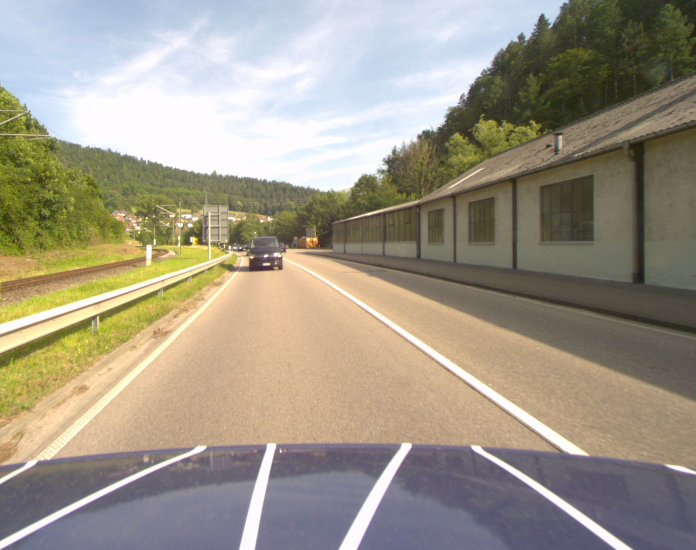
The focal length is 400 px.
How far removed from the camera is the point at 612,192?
41.6 ft

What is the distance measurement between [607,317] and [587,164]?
6.86m

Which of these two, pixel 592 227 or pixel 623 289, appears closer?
pixel 623 289

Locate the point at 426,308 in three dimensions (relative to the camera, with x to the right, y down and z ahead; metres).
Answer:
(1.71, 0.75, 10.08)

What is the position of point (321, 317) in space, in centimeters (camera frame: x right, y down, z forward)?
(-69, 93, 907)

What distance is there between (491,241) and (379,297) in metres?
9.15

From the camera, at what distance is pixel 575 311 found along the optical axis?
917cm

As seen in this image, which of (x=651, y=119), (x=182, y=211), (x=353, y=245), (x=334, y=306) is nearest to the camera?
(x=334, y=306)

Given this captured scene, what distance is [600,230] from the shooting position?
13.2 m

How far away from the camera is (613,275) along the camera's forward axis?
1281 centimetres

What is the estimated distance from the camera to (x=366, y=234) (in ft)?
128

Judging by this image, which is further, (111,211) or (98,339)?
(111,211)

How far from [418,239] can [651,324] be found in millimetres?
20290

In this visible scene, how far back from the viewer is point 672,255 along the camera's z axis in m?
11.1

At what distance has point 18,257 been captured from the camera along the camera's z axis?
2747cm

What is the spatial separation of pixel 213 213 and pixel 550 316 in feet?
96.5

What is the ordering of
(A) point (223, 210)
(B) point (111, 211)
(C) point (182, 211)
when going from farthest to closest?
(B) point (111, 211), (C) point (182, 211), (A) point (223, 210)

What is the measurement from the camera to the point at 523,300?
10655 millimetres

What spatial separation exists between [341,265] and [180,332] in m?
18.2

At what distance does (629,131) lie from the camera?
1342 cm

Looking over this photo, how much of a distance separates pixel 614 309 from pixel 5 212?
34473mm

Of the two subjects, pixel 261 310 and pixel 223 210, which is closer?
pixel 261 310

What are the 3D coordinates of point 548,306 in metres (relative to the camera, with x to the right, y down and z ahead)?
(4.23, 0.64, 9.89)
